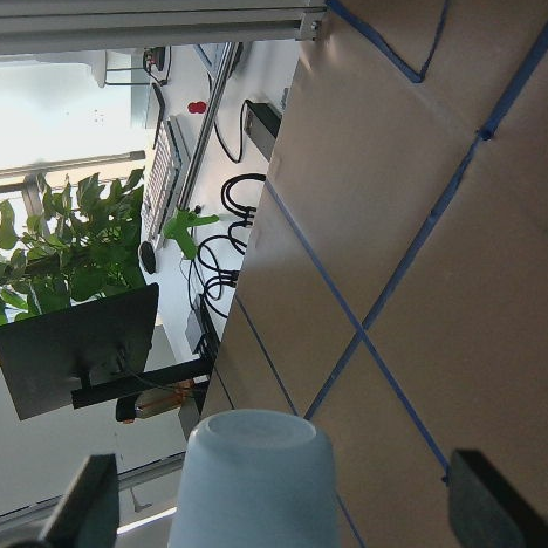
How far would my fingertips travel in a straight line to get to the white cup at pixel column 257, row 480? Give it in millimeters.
42
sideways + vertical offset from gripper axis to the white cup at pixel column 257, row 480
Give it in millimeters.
left 6, down 23
